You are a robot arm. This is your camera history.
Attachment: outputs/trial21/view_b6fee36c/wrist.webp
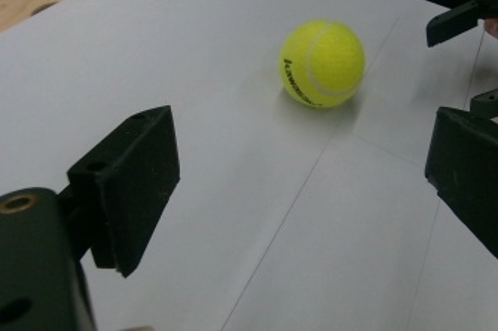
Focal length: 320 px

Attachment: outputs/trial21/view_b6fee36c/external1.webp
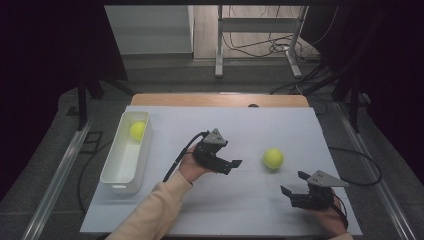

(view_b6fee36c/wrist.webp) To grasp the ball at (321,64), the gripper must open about 2.5 in.
